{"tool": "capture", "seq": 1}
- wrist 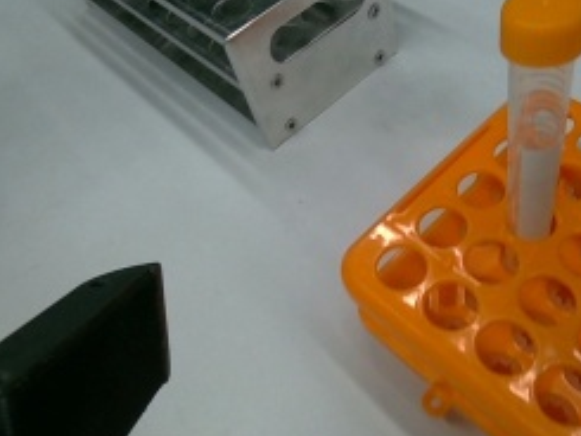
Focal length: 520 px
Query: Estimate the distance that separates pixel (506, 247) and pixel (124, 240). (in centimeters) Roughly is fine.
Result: 20 cm
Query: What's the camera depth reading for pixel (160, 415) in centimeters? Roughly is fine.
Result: 22 cm
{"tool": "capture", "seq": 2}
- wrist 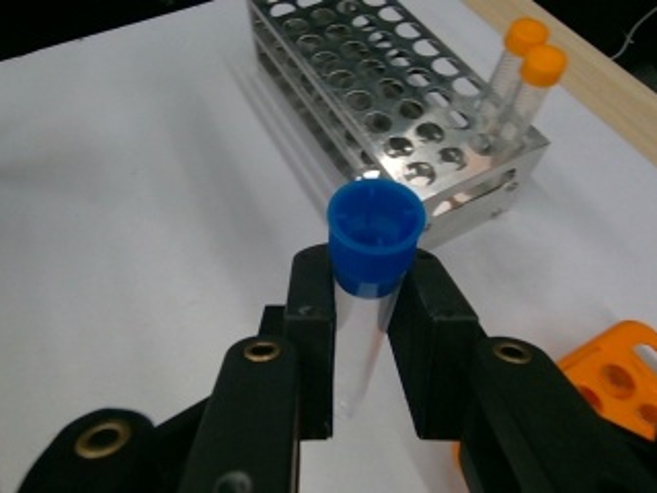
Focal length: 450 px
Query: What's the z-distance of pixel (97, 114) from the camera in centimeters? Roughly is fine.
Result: 39 cm
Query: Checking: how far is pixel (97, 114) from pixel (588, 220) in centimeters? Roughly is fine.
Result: 42 cm
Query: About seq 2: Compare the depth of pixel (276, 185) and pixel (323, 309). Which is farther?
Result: Pixel (276, 185)
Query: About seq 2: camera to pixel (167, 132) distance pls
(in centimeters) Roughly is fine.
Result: 38 cm
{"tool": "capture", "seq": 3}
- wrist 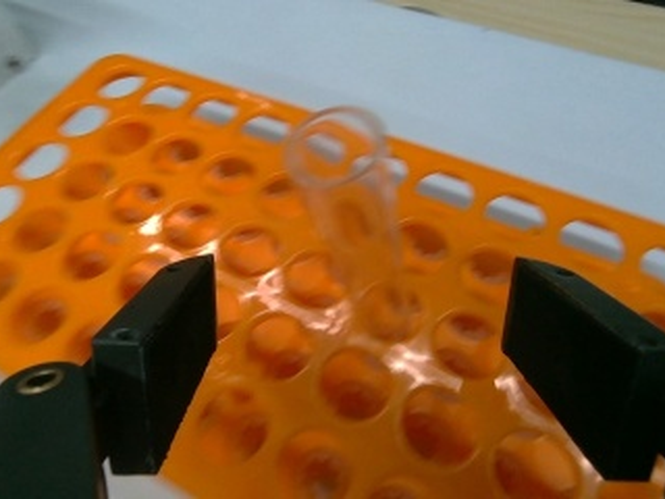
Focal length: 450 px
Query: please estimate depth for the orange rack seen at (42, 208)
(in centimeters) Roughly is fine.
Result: 15 cm
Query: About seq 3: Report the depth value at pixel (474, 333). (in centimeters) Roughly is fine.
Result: 12 cm
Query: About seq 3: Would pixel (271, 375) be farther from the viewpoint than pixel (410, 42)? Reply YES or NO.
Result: NO
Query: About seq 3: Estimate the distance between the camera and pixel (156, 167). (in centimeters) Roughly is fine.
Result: 15 cm
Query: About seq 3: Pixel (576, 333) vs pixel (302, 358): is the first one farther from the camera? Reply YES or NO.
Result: NO
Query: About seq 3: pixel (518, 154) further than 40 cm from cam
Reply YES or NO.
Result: NO
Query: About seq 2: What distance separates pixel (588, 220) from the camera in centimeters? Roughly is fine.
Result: 33 cm
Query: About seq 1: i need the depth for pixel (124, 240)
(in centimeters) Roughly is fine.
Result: 29 cm
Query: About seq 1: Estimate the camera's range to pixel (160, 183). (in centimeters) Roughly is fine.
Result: 30 cm
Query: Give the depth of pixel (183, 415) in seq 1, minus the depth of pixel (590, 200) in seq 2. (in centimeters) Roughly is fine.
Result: -12 cm
